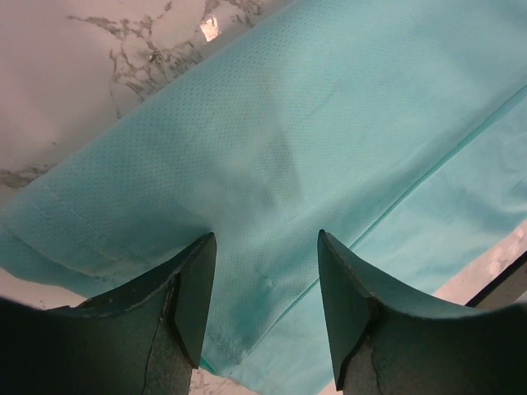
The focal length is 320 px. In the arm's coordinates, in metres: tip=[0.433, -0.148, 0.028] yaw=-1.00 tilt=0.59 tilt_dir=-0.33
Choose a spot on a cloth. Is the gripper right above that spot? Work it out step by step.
Cloth: at (329, 123)
Going straight down, the gripper lands at: (250, 222)
Gap right in the picture: about 0.044 m
Gap up in the picture: about 0.043 m
Picture right, in the arm's axes = (cos(yaw), sin(yaw)) = (cos(-1.00), sin(-1.00)) = (0.540, -0.841)
Picture up, in the arm's axes = (-sin(yaw), cos(yaw)) = (0.841, 0.540)
Move = gap right * picture right + gap up * picture up = 0.044 * (0.540, -0.841) + 0.043 * (0.841, 0.540) = (0.060, -0.014) m
Goal = tip + move = (0.433, -0.148) + (0.060, -0.014) = (0.493, -0.162) m
Length of the move = sqrt(0.060^2 + (-0.014)^2) = 0.062 m
Lined up (within 0.02 m)? 0.062 >= 0.02, so no
